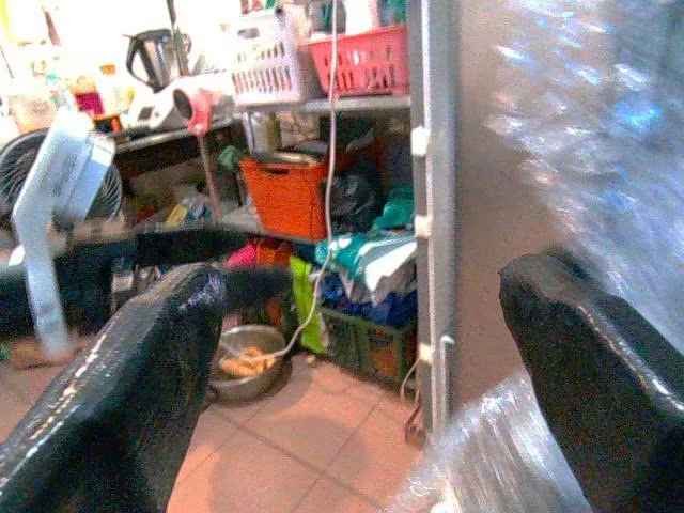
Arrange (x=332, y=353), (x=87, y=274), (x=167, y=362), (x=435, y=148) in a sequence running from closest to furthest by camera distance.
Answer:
(x=167, y=362), (x=87, y=274), (x=435, y=148), (x=332, y=353)

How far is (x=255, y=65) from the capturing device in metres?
0.98

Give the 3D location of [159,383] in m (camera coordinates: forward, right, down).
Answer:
(0.067, -0.028, 0.021)

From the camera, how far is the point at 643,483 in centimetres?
6.0

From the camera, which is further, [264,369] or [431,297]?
[264,369]

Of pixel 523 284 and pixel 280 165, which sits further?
pixel 280 165

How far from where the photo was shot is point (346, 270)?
1.01 meters

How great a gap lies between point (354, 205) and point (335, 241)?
97mm

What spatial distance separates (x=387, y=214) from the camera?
101.5 cm

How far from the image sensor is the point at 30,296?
0.600ft

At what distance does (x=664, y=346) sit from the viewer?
6.3cm

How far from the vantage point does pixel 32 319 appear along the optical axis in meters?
0.19

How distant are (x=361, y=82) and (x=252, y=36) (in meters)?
0.28

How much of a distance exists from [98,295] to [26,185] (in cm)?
5.9

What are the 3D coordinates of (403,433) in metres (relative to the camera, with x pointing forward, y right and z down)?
(1.045, 0.154, 0.446)

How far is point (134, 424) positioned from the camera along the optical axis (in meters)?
0.06

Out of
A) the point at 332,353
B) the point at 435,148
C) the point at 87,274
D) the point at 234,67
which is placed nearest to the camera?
the point at 87,274

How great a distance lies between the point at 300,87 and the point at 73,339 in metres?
0.84

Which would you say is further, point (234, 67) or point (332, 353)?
point (332, 353)

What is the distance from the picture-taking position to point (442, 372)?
2.742 feet

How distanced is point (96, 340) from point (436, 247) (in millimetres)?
723

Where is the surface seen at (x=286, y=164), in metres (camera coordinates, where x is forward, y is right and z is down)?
(1.013, -0.125, -0.201)
